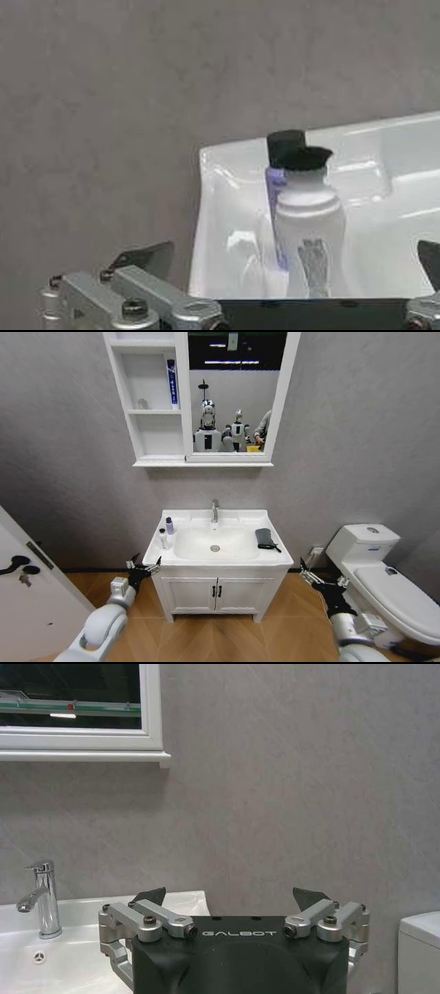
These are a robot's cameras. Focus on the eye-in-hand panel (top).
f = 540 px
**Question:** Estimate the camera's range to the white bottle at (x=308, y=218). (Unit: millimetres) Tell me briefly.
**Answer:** Close to 323 millimetres.

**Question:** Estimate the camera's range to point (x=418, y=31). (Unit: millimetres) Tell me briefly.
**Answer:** Close to 625 millimetres.

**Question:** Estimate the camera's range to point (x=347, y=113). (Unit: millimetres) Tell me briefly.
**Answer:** Close to 657 millimetres.

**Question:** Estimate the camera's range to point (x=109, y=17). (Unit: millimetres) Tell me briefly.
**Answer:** Close to 624 millimetres.

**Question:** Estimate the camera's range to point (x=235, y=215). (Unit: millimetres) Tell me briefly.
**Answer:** Close to 596 millimetres.

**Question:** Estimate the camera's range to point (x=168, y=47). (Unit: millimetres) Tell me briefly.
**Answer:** Close to 633 millimetres.

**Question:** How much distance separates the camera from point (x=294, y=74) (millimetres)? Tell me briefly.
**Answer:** 642 millimetres or so.

